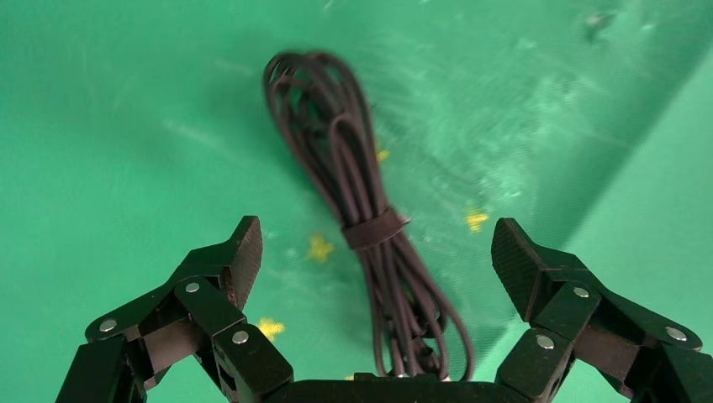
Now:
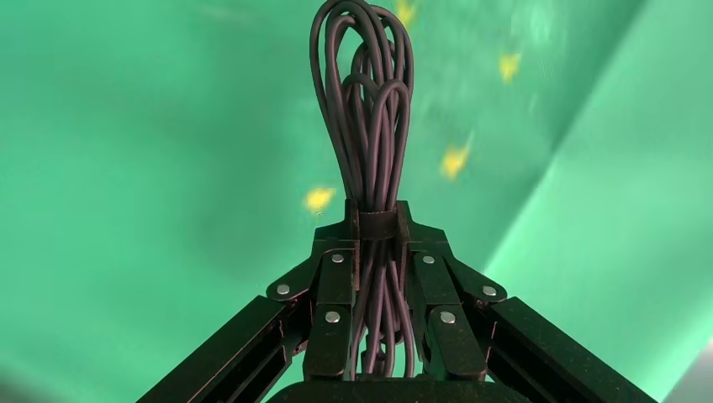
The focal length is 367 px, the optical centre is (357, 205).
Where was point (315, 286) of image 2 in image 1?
on the gripper
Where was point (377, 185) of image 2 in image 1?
moved
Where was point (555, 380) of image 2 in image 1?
on the gripper
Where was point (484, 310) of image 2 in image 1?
on the gripper
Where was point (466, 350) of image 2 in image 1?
on the gripper
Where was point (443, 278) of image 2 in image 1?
on the gripper
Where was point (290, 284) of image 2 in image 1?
on the gripper
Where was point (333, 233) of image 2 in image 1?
on the gripper
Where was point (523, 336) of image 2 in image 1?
on the gripper
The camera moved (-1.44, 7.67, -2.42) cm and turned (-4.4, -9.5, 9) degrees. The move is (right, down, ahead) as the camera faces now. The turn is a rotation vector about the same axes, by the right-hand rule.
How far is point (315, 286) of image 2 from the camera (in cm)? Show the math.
Same point in image 1: it moves with the camera, so can't triangulate
Estimated depth ≈ 11.6 cm
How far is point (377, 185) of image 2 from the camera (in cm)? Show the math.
Same point in image 1: it moved, so can't triangulate
Estimated depth ≈ 14.8 cm
